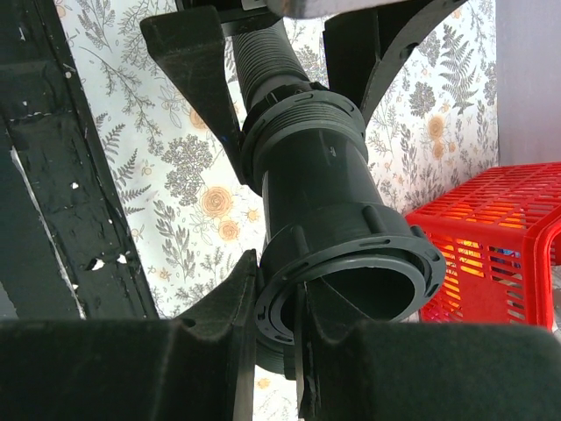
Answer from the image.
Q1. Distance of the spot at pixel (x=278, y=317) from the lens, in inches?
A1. Approximately 4.8 inches.

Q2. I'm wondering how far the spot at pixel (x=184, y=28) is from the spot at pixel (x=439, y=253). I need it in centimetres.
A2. They're about 10.7 centimetres apart.

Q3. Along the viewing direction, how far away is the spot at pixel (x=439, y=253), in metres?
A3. About 0.118 metres.

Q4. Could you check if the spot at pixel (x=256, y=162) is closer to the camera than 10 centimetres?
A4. no

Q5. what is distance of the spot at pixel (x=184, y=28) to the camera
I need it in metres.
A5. Maybe 0.096 metres.

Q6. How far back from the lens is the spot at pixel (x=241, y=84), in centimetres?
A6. The spot at pixel (x=241, y=84) sits about 22.2 centimetres away.

